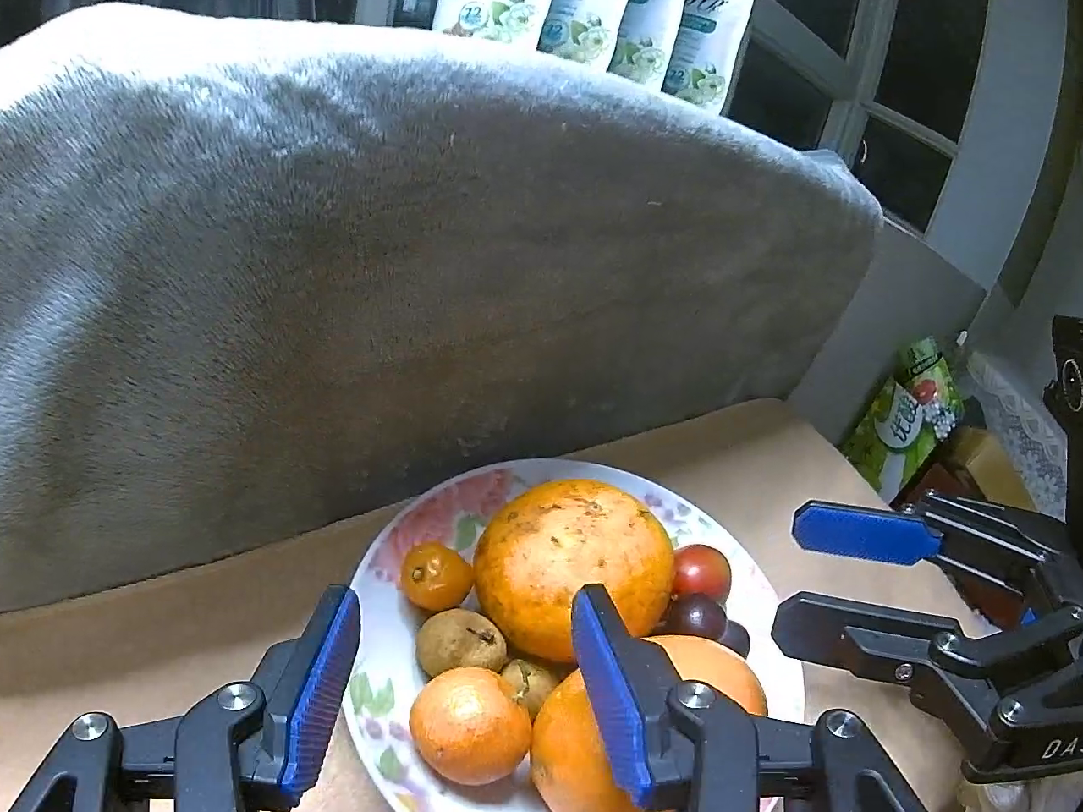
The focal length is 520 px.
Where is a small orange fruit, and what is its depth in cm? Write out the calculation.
Pixel: (435, 574)
Endpoints: (403, 559), (465, 597)
Size in the image = √((465 - 403)² + (597 - 559)²) = 73 px
True size ≈ 2.5 cm
Distance = focal length · true size / size in the image = 520 · 2.5 / 73 = 17.8 cm
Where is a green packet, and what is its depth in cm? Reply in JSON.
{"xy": [909, 416], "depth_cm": 51.1}
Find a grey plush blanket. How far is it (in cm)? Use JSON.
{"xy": [306, 281], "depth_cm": 12.5}
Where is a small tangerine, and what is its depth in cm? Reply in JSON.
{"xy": [469, 726], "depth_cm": 12.9}
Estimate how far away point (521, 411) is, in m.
0.216
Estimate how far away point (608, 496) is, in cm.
18.1
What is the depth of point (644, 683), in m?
0.081
